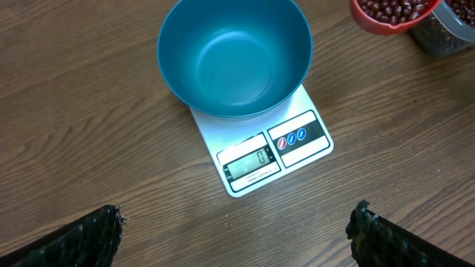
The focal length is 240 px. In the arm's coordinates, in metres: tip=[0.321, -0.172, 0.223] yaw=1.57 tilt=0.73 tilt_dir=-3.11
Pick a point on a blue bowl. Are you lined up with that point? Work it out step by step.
Blue bowl: at (234, 48)
Where the gripper would land if lowered straight down: (241, 207)
Offset right in the picture ≈ -0.009 m
Offset up in the picture ≈ 0.205 m
Picture right, in the arm's axes = (cos(yaw), sin(yaw)) = (cos(1.57), sin(1.57)) = (0.001, 1.000)
Picture up, in the arm's axes = (-sin(yaw), cos(yaw)) = (-1.000, 0.001)
Move = offset right * picture right + offset up * picture up = -0.009 * (0.001, 1.000) + 0.205 * (-1.000, 0.001) = (-0.205, -0.009) m
New position = tip + move = (0.321, -0.172) + (-0.205, -0.009) = (0.116, -0.181) m
Length of the move = sqrt((-0.205)^2 + (-0.009)^2) = 0.205 m
Lined up (within 0.02 m)? 0.205 >= 0.02, so no
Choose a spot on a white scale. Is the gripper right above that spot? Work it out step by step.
White scale: at (264, 144)
Where the gripper would land if lowered straight down: (241, 207)
Offset right in the picture ≈ 0.030 m
Offset up in the picture ≈ 0.078 m
Picture right, in the arm's axes = (cos(yaw), sin(yaw)) = (cos(1.57), sin(1.57)) = (0.001, 1.000)
Picture up, in the arm's axes = (-sin(yaw), cos(yaw)) = (-1.000, 0.001)
Move = offset right * picture right + offset up * picture up = 0.030 * (0.001, 1.000) + 0.078 * (-1.000, 0.001) = (-0.078, 0.030) m
New position = tip + move = (0.321, -0.172) + (-0.078, 0.030) = (0.243, -0.142) m
Length of the move = sqrt((-0.078)^2 + 0.030^2) = 0.084 m
Lined up (within 0.02 m)? 0.084 >= 0.02, so no
